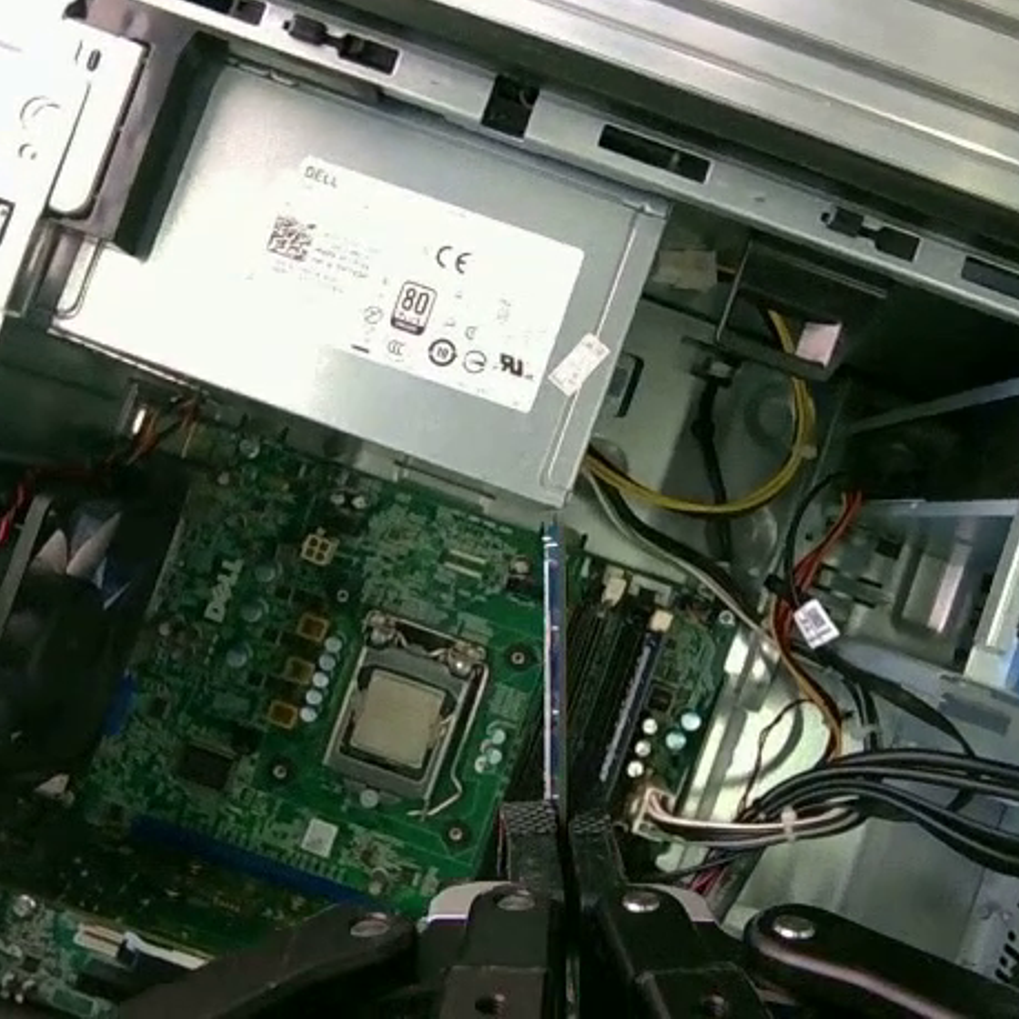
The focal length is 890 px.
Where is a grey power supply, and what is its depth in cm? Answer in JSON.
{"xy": [165, 247], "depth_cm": 21.6}
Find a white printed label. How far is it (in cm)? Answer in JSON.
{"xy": [425, 287], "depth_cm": 21.6}
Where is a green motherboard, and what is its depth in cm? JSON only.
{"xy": [247, 689], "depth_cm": 35.2}
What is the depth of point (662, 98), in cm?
20.1
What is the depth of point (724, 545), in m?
0.359
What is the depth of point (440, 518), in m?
0.356
